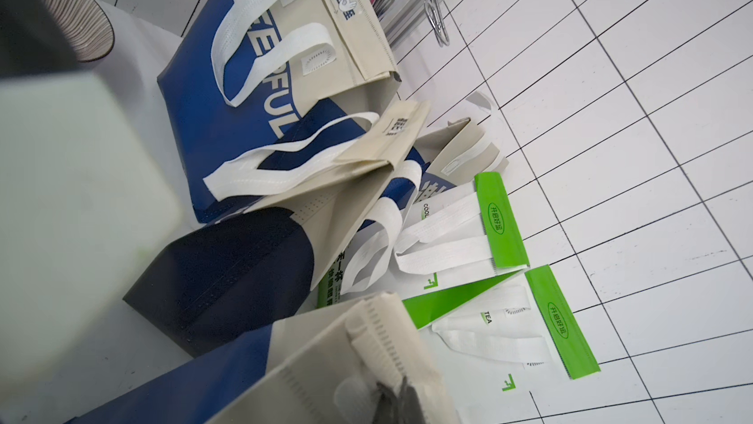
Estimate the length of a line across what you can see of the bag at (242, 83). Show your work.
Real size ~ 24.0 cm
Opposite edges: (173, 129), (368, 1)
Size in the image = sqrt((368 - 173)**2 + (129 - 1)**2) = 233 px
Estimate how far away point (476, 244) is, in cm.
30.2
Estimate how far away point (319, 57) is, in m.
0.255
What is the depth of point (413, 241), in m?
0.321
